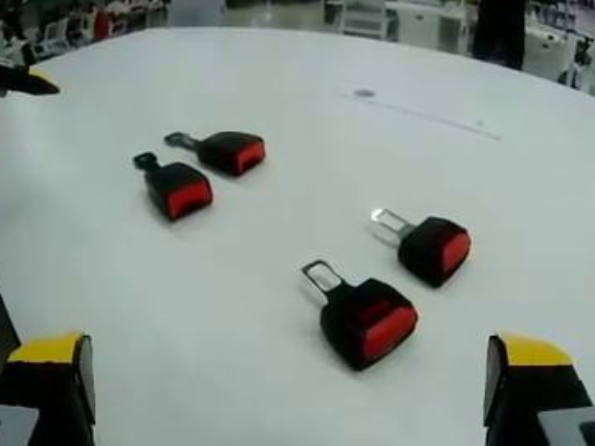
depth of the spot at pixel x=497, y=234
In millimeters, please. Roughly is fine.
295mm

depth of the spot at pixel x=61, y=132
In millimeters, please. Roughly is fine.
513mm

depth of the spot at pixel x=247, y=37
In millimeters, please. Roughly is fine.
1167mm

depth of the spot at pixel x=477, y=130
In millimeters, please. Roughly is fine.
485mm

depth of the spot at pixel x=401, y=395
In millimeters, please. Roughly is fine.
184mm

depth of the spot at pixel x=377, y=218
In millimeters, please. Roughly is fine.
319mm

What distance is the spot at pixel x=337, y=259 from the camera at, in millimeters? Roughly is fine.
278mm

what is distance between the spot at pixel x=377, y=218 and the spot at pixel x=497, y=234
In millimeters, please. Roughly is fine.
122mm

